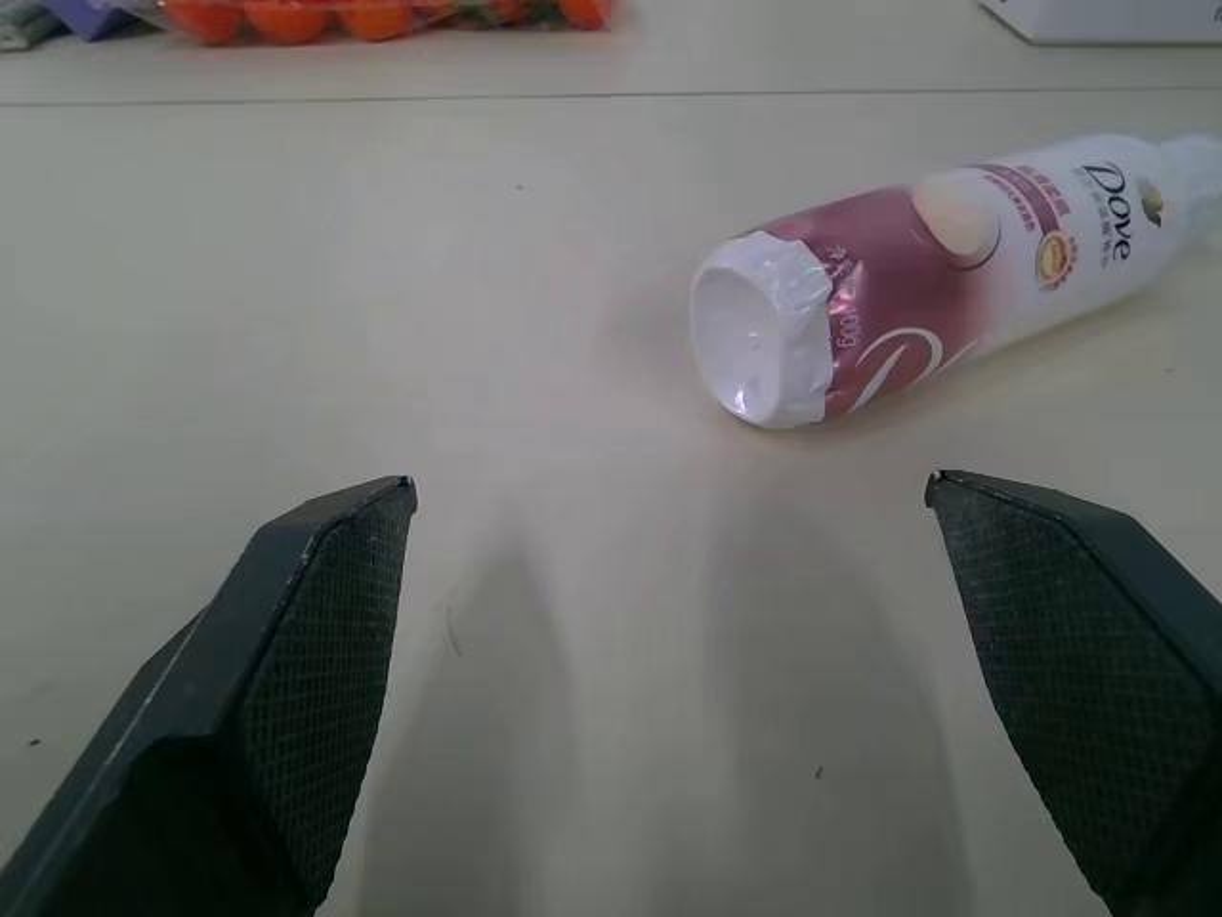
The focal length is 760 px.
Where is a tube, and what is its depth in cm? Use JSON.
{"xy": [934, 266], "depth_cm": 14.1}
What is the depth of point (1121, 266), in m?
0.17
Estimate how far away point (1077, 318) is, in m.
0.18
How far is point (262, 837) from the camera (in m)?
0.06
